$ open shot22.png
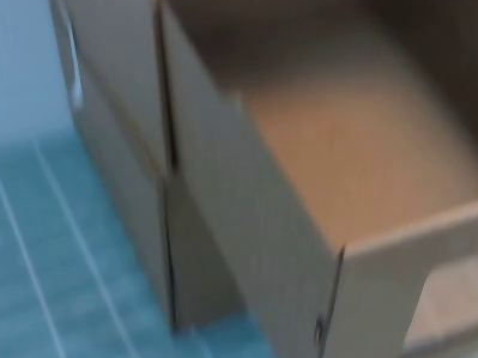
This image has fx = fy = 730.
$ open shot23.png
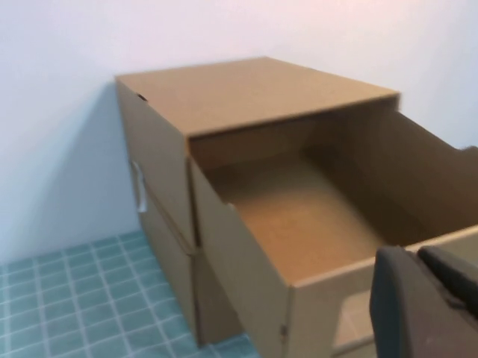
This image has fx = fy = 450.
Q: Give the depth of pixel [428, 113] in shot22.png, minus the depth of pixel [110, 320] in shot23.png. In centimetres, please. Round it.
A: -9 cm
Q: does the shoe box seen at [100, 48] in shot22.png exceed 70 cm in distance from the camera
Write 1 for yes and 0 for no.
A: 0
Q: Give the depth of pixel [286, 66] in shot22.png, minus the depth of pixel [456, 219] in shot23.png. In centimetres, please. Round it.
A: 10 cm
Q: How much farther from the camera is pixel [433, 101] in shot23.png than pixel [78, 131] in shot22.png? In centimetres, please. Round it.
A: 15 cm
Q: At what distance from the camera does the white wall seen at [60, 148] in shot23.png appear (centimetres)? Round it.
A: 69 cm
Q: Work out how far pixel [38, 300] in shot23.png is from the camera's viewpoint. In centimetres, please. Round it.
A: 67 cm
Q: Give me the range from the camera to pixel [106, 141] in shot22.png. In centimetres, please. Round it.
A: 61 cm
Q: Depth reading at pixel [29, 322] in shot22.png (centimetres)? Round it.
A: 58 cm
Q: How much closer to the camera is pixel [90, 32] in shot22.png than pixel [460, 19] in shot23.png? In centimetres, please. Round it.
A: 30 cm
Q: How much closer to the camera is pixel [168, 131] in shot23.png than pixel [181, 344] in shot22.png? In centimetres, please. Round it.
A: 10 cm
